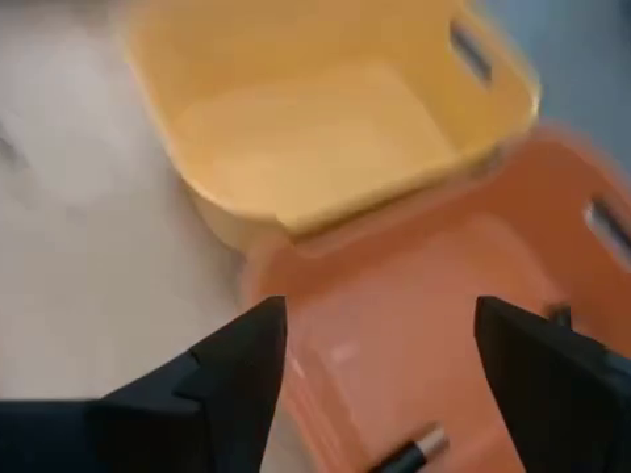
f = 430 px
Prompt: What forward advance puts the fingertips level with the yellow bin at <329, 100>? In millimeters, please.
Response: 224 millimeters

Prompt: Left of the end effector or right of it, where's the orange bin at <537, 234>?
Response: right

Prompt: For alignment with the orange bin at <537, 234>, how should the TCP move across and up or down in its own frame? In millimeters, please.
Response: right by 112 millimeters / down by 36 millimeters

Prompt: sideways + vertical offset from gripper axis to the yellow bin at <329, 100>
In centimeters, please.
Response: left by 2.0 centimeters / up by 4.1 centimeters

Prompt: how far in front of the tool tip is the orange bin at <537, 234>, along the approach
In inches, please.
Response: 6.1 inches

